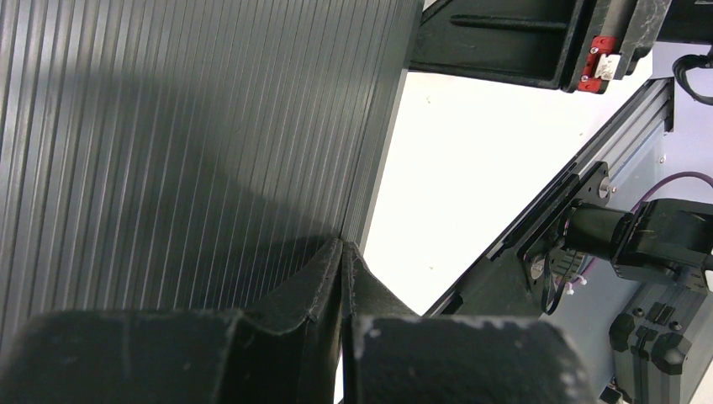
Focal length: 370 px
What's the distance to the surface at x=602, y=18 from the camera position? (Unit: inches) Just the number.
5.1
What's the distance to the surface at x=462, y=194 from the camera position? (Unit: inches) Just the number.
13.4
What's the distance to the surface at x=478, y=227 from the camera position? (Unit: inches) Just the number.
14.5
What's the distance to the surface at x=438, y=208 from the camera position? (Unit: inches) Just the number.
12.9
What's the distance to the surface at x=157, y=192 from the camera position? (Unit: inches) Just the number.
4.3
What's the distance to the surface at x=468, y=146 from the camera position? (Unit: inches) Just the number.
13.0
